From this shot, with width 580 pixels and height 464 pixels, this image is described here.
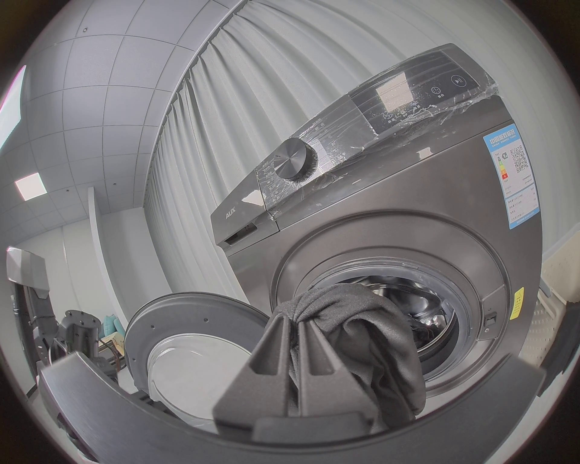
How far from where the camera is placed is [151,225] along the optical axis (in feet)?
9.803

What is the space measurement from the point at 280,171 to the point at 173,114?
2585 mm

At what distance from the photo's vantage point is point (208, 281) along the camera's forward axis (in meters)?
1.591

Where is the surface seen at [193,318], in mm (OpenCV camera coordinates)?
(-201, 183, 268)

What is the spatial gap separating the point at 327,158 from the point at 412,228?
13.8cm

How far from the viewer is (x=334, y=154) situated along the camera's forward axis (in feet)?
0.595

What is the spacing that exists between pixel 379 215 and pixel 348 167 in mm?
72

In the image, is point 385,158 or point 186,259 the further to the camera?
point 186,259

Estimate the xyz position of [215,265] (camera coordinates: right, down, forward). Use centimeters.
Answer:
(-73.2, 33.5, 142.4)

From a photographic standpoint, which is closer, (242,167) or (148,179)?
(242,167)

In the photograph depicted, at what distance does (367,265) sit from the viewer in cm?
20.6

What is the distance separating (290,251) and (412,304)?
0.517 metres

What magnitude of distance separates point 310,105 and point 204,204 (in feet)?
3.771

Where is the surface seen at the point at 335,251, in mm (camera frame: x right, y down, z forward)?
(69, 31, 234)

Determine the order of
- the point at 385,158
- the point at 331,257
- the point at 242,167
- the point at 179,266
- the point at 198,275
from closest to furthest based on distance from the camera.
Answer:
the point at 385,158, the point at 331,257, the point at 242,167, the point at 198,275, the point at 179,266

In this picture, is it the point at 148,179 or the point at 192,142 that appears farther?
the point at 148,179

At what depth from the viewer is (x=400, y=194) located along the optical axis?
0.519ft

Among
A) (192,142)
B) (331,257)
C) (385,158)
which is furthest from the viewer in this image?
(192,142)

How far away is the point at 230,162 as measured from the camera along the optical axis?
3.339ft

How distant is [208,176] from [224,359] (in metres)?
1.255

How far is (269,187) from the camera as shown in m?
0.255

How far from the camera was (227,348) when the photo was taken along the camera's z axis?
0.273 metres

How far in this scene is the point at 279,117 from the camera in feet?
2.484
